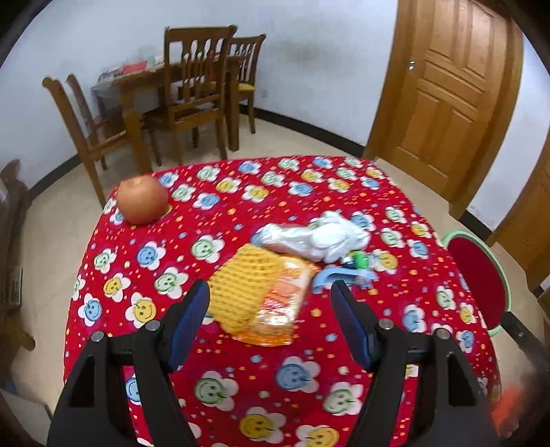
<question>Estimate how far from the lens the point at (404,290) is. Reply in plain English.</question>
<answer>Maybe 212mm.</answer>
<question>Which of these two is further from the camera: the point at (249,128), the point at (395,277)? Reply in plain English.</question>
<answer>The farther one is the point at (249,128).</answer>
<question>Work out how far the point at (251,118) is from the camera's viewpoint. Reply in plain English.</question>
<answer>Roughly 1629mm.</answer>
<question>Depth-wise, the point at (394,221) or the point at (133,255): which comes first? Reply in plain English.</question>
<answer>The point at (133,255) is the nearer one.</answer>
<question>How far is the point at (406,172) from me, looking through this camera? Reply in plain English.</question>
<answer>It's roughly 1543mm from the lens.</answer>
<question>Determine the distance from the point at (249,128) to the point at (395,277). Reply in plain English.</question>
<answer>Estimated: 1922mm.</answer>
